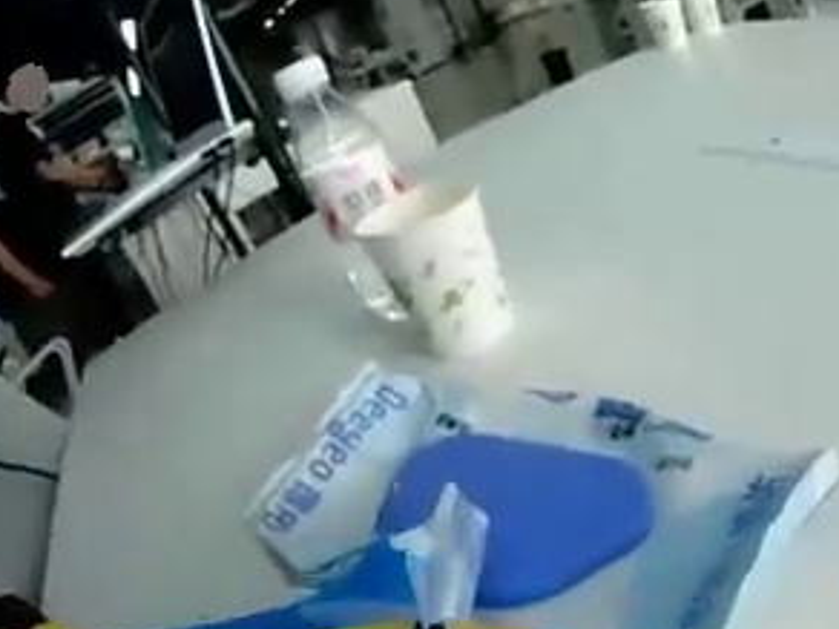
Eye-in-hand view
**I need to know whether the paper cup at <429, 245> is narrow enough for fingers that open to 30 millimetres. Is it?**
Nope.

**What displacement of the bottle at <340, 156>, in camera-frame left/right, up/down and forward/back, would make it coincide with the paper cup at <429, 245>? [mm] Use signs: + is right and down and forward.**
(52, 65, -55)

